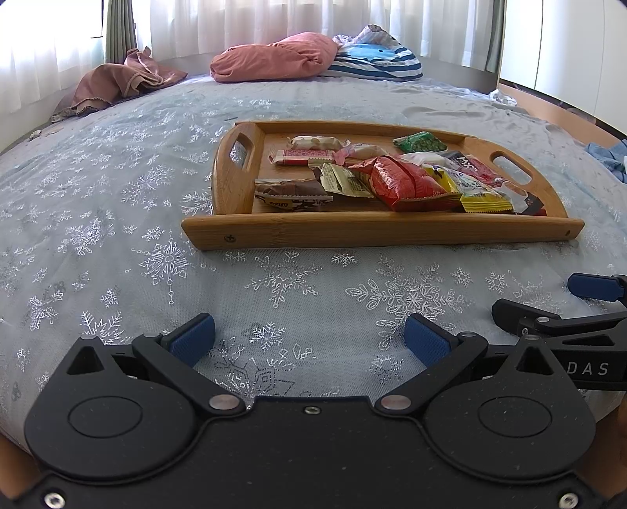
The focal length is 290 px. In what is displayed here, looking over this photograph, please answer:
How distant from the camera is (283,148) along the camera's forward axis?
1.096 ft

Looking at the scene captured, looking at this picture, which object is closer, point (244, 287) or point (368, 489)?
point (368, 489)

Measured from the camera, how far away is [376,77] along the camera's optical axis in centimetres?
116.1

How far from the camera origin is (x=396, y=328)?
0.484ft

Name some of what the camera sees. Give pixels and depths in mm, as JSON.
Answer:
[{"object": "brown wrapper", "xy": [290, 192], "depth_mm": 206}, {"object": "yellow bag", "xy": [478, 192], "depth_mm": 221}, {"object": "pink pillow", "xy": [274, 57], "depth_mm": 936}, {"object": "brown cloth", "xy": [118, 84], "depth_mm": 878}, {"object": "green packet", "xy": [421, 142], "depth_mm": 317}, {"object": "bedspread", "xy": [118, 219], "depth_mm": 216}]

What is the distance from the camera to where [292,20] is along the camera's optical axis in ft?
4.165

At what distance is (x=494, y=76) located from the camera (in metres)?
1.339

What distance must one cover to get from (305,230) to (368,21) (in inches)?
67.05

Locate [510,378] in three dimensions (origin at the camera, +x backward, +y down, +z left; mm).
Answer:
(-59, 35, -53)

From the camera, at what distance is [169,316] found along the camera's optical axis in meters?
0.144

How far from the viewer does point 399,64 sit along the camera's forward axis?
112.0 cm

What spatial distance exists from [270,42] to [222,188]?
159.1 centimetres

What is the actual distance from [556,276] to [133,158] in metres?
0.488

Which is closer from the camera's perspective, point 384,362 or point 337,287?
point 384,362

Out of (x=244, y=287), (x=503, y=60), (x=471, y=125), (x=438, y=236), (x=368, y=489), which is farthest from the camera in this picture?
(x=503, y=60)

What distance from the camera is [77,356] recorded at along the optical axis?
0.065 meters

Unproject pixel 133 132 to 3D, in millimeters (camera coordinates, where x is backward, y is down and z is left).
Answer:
(-440, -214, 332)

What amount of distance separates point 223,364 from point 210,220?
9.2 cm
